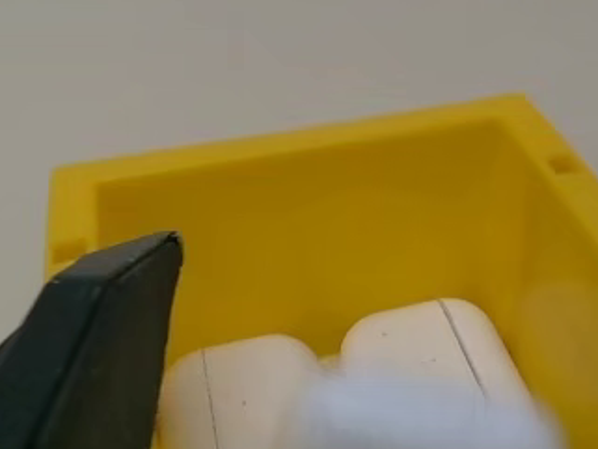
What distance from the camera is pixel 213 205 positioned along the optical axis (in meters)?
0.173

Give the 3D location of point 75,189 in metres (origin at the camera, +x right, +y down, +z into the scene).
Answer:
(-0.048, -0.008, 0.162)

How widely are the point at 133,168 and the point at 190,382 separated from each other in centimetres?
5.4

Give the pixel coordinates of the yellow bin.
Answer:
[310,192]

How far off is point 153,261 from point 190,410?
0.090 m

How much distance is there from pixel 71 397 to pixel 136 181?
0.343ft

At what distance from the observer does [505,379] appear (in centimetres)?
17.0

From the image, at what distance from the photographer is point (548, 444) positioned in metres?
0.135

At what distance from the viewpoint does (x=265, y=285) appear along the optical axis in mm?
186

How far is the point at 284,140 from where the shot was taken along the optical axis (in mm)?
175

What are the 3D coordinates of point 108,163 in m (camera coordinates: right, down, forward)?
(-0.042, -0.014, 0.168)

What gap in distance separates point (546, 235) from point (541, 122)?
2.9cm

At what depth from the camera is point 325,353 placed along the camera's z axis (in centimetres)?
20.2

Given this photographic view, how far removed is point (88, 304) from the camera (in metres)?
0.072

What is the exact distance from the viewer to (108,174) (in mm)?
165
